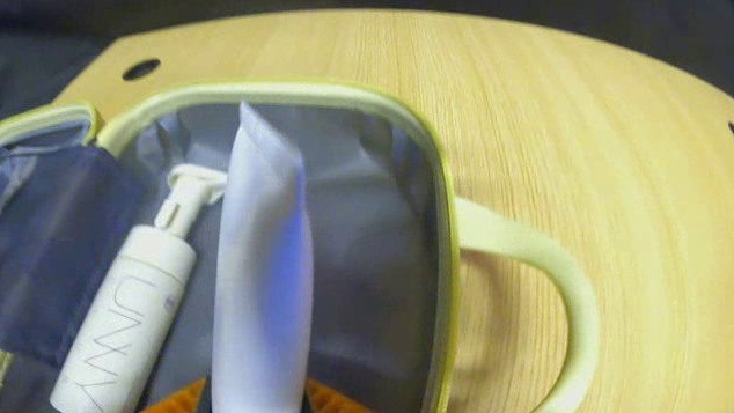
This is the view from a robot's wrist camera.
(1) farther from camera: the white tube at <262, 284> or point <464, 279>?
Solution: The farther one is point <464, 279>.
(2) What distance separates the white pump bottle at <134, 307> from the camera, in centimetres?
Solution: 15.7 centimetres.
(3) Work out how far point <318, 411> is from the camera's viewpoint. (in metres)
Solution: I'd estimate 0.111 metres.
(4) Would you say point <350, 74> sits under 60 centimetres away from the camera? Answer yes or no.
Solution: yes
